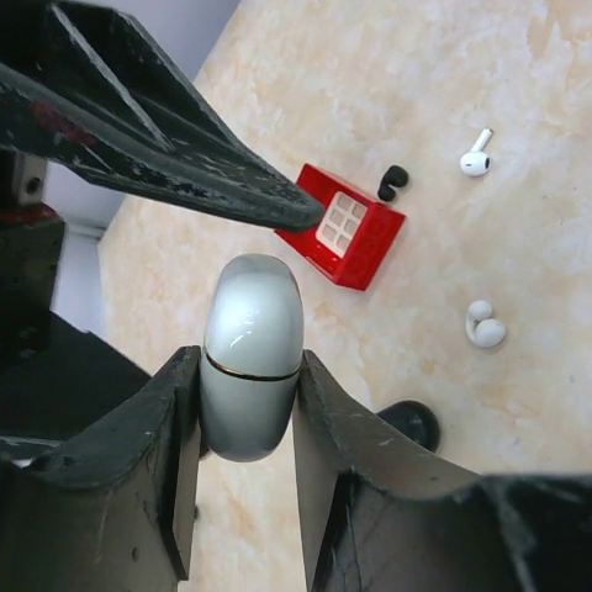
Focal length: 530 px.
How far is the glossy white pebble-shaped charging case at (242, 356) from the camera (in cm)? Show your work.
True size: about 2.1 cm
Endpoints: (202, 351), (299, 365)
Apparent size = sqrt((299 - 202)^2 + (365 - 351)^2) = 98 px
Depth = focal length * true size / apparent size = 530 * 2.1 / 98 = 11.4 cm
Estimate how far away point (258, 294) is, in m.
0.115
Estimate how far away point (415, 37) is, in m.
0.403
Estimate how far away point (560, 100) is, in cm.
30.4
